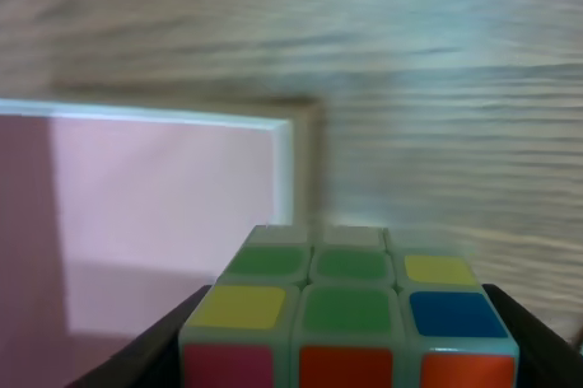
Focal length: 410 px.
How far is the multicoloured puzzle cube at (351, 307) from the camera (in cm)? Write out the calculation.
Actual size: about 5.3 cm
Edge pixels: (197, 307), (493, 307)
Size in the image = 493 - 197 = 296 px
Distance = focal length * actual size / size in the image = 410 * 5.3 / 296 = 7.3 cm
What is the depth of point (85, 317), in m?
0.322
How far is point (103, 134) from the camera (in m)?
0.291
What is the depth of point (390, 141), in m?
0.280
